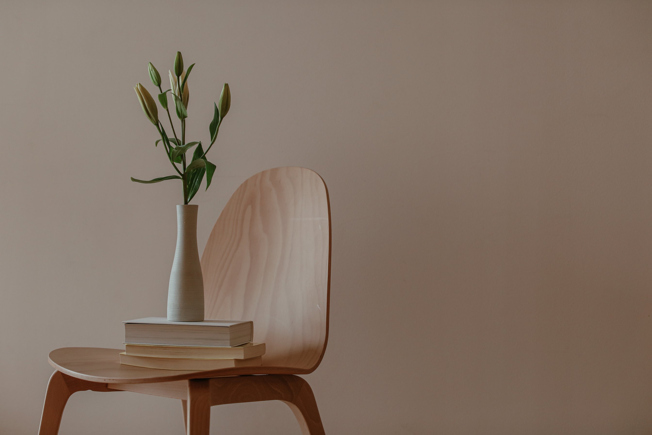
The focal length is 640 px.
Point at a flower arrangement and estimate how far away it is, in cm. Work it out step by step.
Location: (176, 141)
Opposite edges: (176, 51), (192, 197)
Size in pixels = √((192 - 176)² + (197 - 51)²) = 147 px
Real size ≈ 28.8 cm
Distance from the camera = focal length × real size / size in pixels = 640 × 28.8 / 147 = 125.4 cm
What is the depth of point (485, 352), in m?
1.71
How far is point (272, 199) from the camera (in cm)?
149.7
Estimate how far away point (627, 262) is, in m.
1.71
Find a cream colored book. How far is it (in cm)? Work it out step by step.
Location: (196, 351)
Opposite edges: (124, 349), (264, 352)
Size in pixels = √((264 - 124)² + (352 - 349)²) = 140 px
Real size ≈ 24.7 cm
Distance from the camera = focal length × real size / size in pixels = 640 × 24.7 / 140 = 112.9 cm
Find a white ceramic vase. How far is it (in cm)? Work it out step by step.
Location: (186, 271)
Opposite edges: (184, 320), (187, 205)
Size in pixels = √((187 - 184)² + (320 - 205)²) = 115 px
Real size ≈ 21.5 cm
Distance from the camera = focal length × real size / size in pixels = 640 × 21.5 / 115 = 119.7 cm
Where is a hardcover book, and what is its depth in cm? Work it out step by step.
Location: (188, 332)
Opposite edges: (125, 331), (253, 334)
Size in pixels = √((253 - 125)² + (334 - 331)²) = 128 px
Real size ≈ 22.7 cm
Distance from the camera = focal length × real size / size in pixels = 640 × 22.7 / 128 = 113.5 cm
